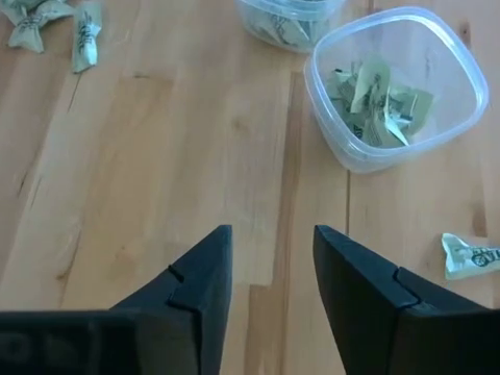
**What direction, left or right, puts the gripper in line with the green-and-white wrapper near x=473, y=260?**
right

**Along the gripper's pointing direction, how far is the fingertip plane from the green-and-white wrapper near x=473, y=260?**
~72 millimetres

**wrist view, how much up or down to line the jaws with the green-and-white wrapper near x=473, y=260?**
down 52 millimetres

